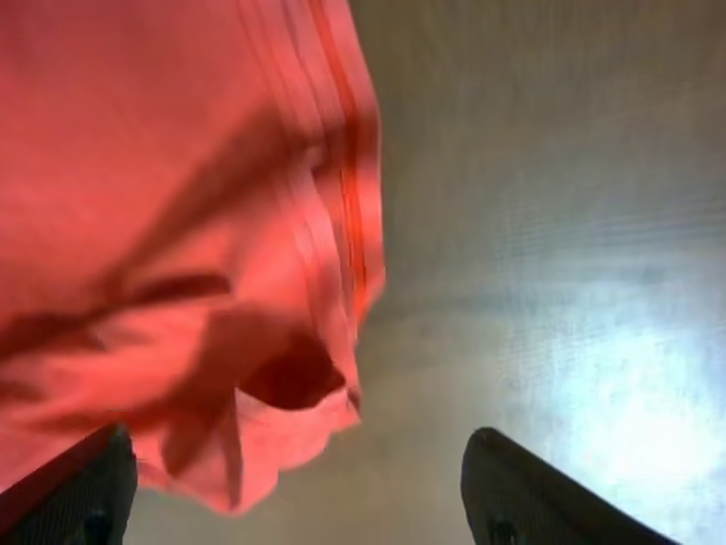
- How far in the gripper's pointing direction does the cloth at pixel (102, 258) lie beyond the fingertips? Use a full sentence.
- In the pointing direction, the distance still to close between the jaws and the cloth is 5.1 in.
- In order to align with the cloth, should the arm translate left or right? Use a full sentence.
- Relative to my fingers, the cloth is on my left.
